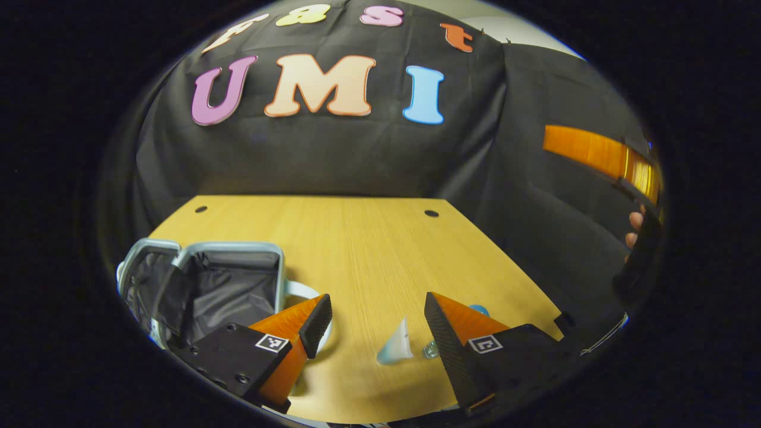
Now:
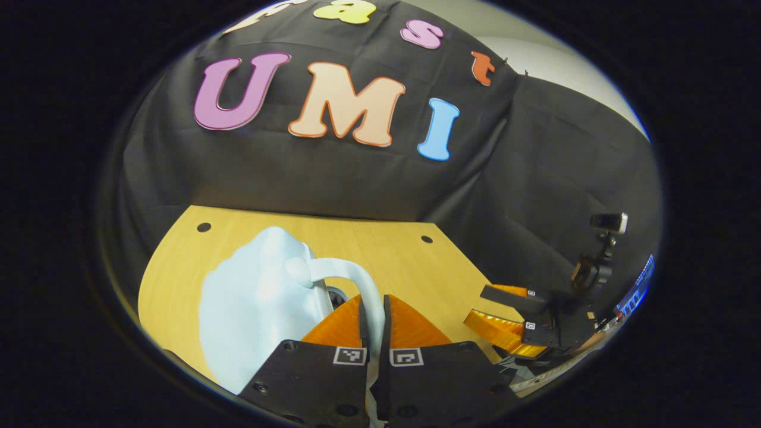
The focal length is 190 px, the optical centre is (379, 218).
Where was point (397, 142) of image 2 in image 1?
[378, 110]
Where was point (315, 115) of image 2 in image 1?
[287, 96]
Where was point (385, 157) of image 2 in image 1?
[368, 125]
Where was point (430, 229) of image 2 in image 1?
[438, 204]
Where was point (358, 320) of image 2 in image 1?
on the gripper
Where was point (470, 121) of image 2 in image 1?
[460, 84]
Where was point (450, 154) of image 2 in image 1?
[444, 117]
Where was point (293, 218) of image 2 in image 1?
[284, 198]
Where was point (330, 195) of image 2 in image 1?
[316, 172]
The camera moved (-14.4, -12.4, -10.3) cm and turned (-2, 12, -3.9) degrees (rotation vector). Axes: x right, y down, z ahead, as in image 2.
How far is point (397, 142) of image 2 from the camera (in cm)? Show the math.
Match in image 1: (378, 110)
Lens distortion: too large to triangulate
Estimated depth ≈ 59.4 cm
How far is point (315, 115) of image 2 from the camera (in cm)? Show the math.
Match in image 1: (287, 96)
Lens distortion: too large to triangulate
Estimated depth ≈ 44.5 cm
